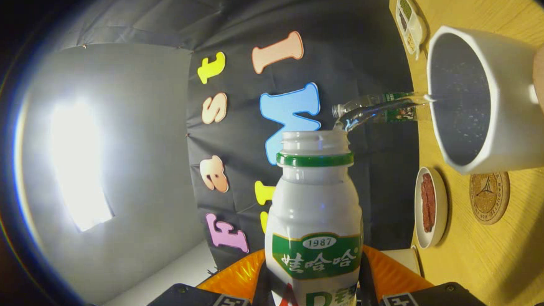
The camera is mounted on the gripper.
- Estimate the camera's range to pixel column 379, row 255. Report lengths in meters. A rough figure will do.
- Approximately 0.09 meters.
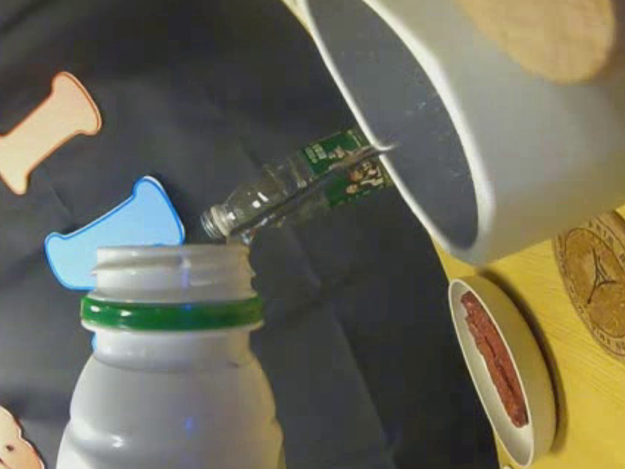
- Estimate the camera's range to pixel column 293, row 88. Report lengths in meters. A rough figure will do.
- Approximately 0.77 meters.
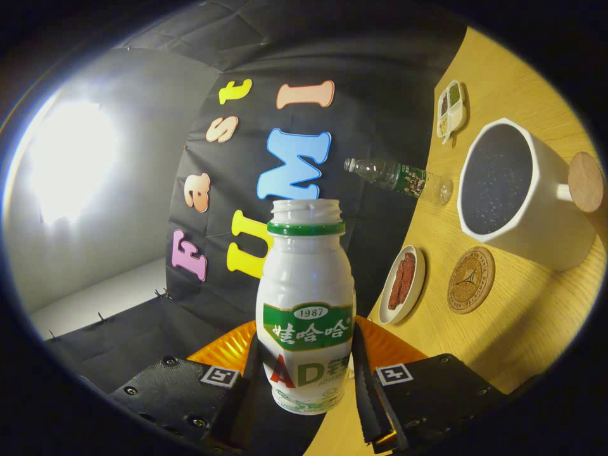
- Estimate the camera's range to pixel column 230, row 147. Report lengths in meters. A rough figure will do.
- Approximately 0.92 meters.
